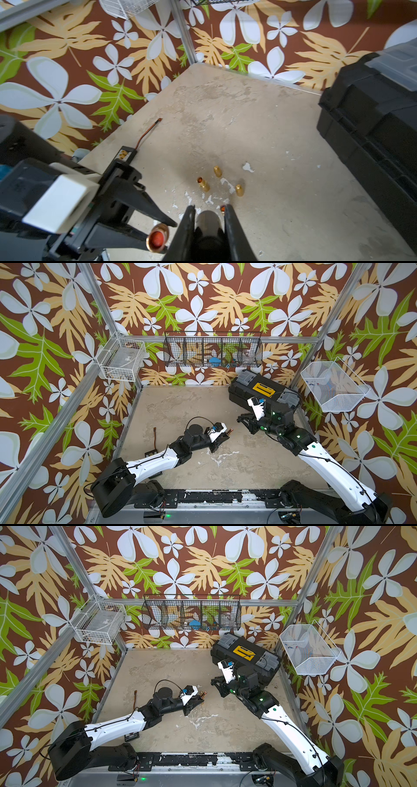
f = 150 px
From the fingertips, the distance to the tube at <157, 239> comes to seventy-two millimetres.
